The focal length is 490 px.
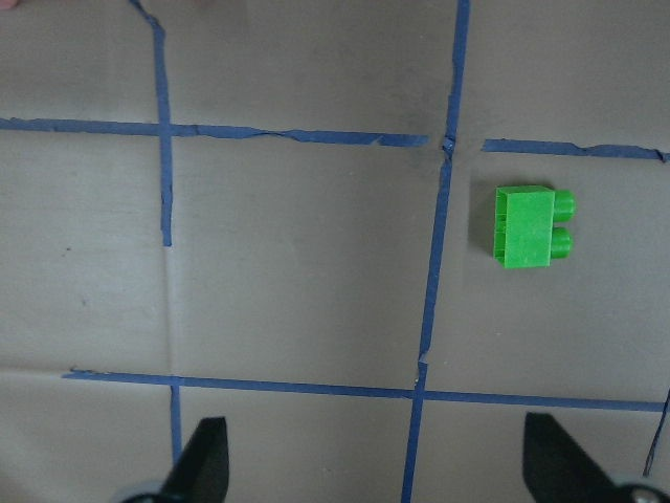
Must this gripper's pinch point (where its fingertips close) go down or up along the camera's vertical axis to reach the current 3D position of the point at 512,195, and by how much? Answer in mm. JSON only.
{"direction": "up", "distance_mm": 102}

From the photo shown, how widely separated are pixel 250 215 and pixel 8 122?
0.219 metres

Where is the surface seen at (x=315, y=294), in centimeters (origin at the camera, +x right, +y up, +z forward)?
(-2.0, -4.0, 44.8)

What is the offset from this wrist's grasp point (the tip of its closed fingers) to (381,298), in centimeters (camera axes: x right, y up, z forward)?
(2.9, 1.5, 28.6)

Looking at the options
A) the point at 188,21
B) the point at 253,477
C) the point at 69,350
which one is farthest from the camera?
the point at 253,477

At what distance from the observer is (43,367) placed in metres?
0.480

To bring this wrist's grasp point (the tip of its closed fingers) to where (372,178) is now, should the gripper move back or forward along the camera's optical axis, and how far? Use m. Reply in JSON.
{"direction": "forward", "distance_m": 0.255}

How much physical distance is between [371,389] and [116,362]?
249mm

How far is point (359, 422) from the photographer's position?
0.485m

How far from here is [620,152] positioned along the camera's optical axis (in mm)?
403

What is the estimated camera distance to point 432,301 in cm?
44.6

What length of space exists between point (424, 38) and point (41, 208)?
1.180 feet

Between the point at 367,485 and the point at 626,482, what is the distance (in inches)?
10.41

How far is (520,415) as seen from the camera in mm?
477

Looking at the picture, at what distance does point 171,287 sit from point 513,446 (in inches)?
14.56

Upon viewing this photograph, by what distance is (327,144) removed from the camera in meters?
0.409

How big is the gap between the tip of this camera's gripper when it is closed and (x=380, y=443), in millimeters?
360

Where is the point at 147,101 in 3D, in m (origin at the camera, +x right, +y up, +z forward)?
(-0.158, 0.125, 0.403)

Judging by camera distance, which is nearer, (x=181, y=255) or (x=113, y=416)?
(x=181, y=255)

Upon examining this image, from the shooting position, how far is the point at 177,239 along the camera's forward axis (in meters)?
0.437

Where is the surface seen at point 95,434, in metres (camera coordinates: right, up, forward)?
(-0.248, -0.188, 0.500)

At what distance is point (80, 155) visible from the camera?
1.372 feet

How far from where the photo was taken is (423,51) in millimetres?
386

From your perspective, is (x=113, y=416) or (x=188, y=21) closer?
(x=188, y=21)

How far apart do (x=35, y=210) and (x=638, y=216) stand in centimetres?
52.9

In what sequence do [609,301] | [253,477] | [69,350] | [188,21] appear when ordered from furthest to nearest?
[253,477], [69,350], [609,301], [188,21]

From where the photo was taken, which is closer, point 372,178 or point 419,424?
point 372,178
